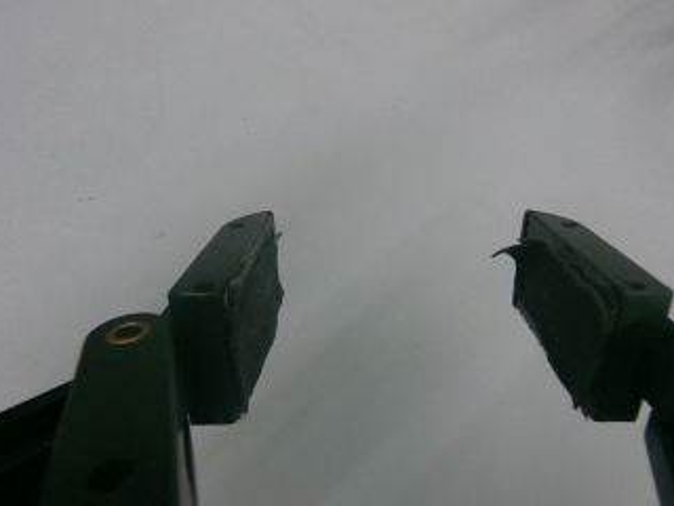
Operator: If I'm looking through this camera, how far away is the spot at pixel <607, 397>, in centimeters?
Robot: The camera is 7.4 cm from the spot at pixel <607, 397>.
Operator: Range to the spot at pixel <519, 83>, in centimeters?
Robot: Somewhere near 20.8 cm.
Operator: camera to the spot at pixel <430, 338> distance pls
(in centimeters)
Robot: It's 16.2 cm away.
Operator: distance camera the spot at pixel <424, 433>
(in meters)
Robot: Maybe 0.149 m.
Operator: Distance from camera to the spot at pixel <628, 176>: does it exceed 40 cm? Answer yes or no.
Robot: no
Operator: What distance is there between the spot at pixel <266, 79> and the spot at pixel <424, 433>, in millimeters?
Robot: Estimated: 157 mm.
